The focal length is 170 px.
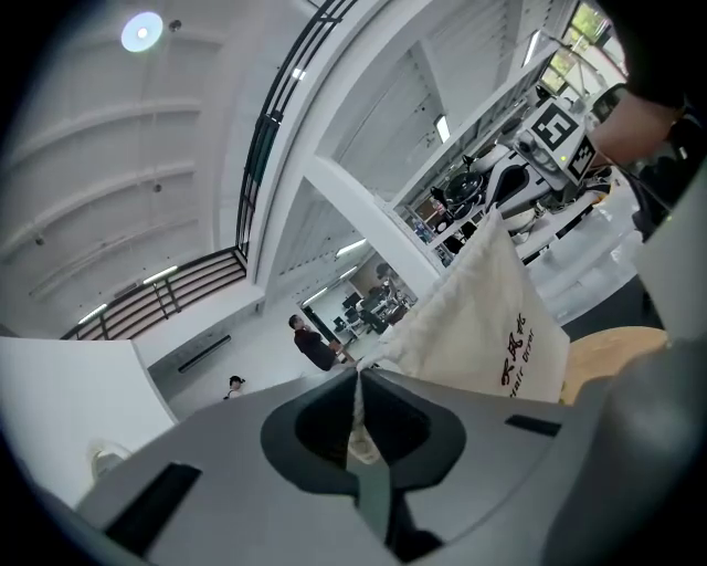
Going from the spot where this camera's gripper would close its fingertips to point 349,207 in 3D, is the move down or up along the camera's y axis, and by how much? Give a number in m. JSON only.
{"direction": "up", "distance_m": 0.669}

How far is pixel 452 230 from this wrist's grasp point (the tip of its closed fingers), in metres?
1.200

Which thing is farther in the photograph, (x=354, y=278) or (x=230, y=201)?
(x=354, y=278)

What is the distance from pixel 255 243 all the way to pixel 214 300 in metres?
1.258

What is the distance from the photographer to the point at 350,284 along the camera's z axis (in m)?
6.705

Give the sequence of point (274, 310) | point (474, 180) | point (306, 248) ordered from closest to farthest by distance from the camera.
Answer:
point (474, 180) < point (306, 248) < point (274, 310)

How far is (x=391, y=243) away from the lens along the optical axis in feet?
3.959

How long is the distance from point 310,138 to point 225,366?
3981mm

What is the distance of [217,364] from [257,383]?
92.1 cm

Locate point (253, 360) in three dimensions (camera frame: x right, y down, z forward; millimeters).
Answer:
(-2223, 1615, 3076)

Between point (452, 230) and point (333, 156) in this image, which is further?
point (333, 156)

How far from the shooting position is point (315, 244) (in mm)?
3412

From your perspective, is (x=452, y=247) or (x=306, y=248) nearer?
(x=452, y=247)

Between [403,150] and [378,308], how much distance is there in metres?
4.602

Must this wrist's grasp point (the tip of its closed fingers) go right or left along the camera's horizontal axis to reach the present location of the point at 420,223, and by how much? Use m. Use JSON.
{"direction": "right", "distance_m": 0.461}

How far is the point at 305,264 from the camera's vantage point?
3.808 m

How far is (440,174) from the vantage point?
133.7 cm

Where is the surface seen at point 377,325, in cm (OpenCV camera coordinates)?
(54.2, 109.3, 448.6)

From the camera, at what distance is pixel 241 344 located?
3103mm

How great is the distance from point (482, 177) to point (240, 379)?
4.498m

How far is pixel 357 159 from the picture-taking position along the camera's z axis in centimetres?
195.5

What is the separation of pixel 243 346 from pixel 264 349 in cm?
46.7

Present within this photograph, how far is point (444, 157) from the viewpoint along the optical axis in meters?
0.968

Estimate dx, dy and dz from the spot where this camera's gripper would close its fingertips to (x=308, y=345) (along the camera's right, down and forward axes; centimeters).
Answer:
(-71.6, 82.0, 220.2)

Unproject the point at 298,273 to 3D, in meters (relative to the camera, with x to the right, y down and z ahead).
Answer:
(-1.301, -0.267, 3.596)

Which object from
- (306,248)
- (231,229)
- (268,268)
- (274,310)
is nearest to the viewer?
(268,268)

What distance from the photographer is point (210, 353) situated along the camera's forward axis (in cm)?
236.7
